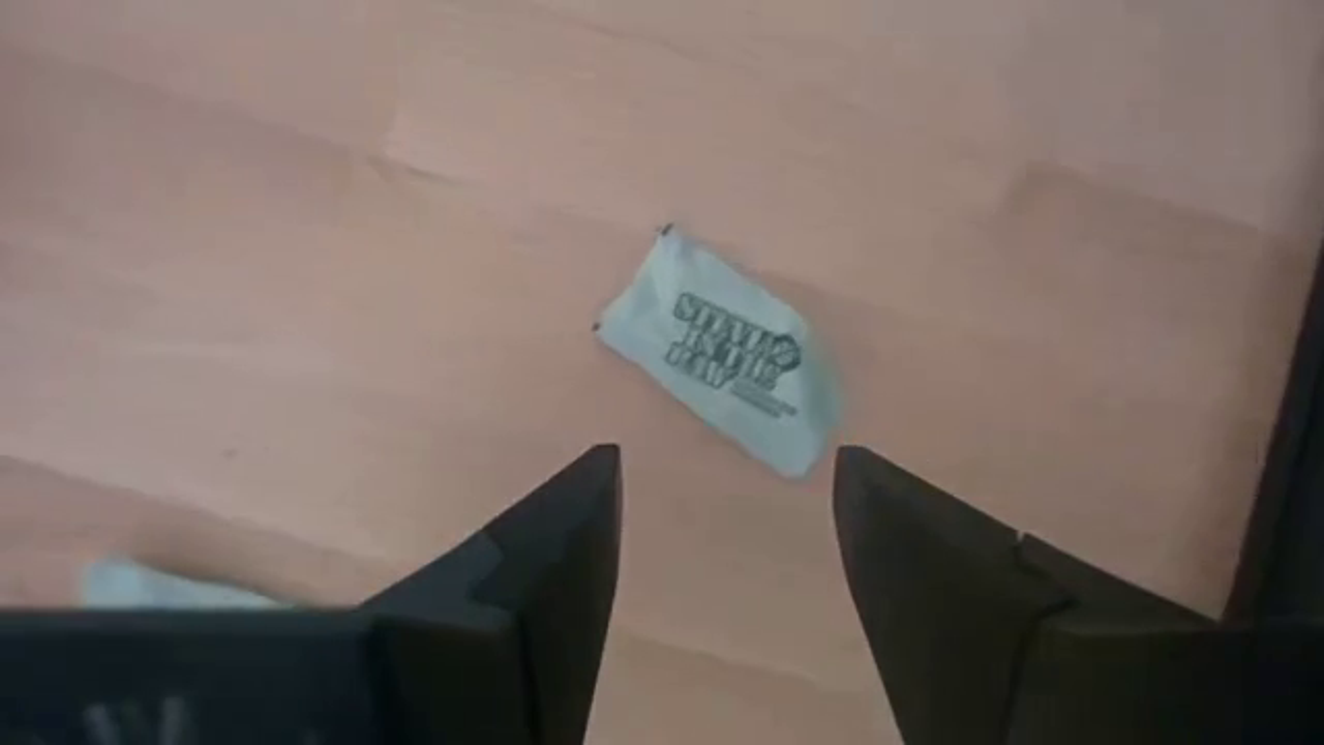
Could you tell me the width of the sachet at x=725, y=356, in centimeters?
Maybe 3.4 centimeters.

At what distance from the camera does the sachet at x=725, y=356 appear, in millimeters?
It's 162 millimeters away.

